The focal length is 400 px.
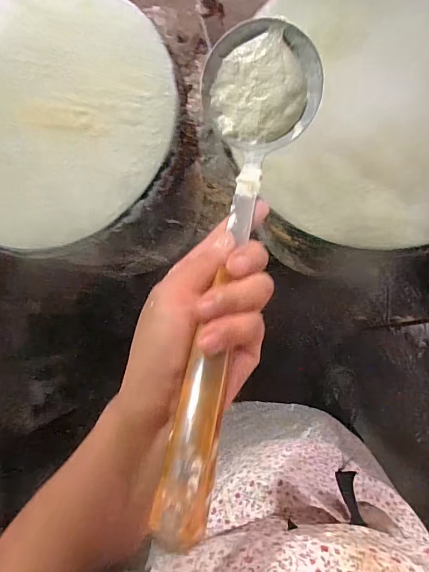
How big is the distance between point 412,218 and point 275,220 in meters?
0.16

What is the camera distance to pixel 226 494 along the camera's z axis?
43.7 centimetres

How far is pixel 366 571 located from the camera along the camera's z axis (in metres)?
0.24

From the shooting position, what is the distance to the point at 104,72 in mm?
543

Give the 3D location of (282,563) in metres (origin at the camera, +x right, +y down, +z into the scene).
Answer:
(0.040, 0.163, 0.234)

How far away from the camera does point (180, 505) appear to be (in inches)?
7.29

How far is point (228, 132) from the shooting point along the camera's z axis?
0.34m

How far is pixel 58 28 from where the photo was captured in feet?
1.79

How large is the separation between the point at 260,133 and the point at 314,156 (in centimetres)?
17.4

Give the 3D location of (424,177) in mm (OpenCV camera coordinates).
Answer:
(250, -129, 473)

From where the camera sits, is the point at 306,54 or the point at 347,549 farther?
the point at 306,54

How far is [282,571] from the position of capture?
228 millimetres

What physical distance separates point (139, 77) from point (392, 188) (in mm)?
362

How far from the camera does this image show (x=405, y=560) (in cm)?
24.9

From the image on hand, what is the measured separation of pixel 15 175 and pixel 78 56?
0.18 meters

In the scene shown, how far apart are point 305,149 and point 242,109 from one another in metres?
0.17

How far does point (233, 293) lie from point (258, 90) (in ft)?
0.60

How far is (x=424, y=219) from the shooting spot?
0.48 m

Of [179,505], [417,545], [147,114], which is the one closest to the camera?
[179,505]

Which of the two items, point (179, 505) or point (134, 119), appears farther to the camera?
point (134, 119)

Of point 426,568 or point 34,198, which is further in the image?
point 34,198

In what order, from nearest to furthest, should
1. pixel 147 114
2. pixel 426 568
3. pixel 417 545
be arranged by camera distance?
pixel 426 568, pixel 417 545, pixel 147 114

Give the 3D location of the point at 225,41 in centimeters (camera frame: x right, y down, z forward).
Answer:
(0.9, -19.2, 31.3)
